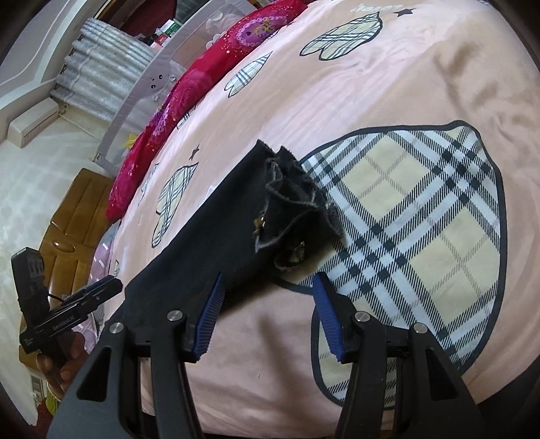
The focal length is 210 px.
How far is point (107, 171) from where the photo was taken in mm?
1559

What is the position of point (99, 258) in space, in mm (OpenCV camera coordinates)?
(-932, 203, 861)

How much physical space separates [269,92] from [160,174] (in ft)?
1.651

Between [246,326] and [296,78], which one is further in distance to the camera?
[296,78]

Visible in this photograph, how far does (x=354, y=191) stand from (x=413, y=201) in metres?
0.043

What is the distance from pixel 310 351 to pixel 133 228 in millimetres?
758

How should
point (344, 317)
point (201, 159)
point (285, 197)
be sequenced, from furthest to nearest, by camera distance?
point (201, 159) > point (285, 197) > point (344, 317)

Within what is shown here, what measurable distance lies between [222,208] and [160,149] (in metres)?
0.929

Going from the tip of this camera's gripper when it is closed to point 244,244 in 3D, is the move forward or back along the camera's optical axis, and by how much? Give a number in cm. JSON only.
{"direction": "forward", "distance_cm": 3.4}

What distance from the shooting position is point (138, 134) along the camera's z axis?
4.814 feet

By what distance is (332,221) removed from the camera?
0.134m

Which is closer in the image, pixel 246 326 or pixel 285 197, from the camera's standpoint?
pixel 285 197

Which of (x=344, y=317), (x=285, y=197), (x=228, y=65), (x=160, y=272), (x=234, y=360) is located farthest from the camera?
(x=228, y=65)

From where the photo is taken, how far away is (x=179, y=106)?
2.503 ft

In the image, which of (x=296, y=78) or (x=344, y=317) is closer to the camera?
(x=344, y=317)

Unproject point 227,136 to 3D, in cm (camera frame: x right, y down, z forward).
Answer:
(-7.2, -15.5, 35.1)

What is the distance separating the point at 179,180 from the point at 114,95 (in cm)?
236.1

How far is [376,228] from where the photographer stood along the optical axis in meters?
0.113

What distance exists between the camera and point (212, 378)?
153 mm

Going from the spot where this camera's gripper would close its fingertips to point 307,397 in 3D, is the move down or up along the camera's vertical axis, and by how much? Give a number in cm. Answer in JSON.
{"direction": "down", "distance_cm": 8.0}

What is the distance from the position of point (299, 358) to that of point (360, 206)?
0.108 m

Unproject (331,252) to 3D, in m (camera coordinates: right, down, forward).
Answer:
(0.041, 0.019, 0.128)

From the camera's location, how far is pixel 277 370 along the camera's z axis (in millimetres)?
122

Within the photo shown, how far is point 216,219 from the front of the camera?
198 millimetres

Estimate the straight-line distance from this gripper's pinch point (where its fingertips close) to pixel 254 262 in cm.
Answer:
1.8

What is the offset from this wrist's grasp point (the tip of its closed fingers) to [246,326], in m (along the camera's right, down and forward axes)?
(-0.018, 0.047, 0.023)

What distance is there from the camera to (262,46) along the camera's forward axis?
0.573 m
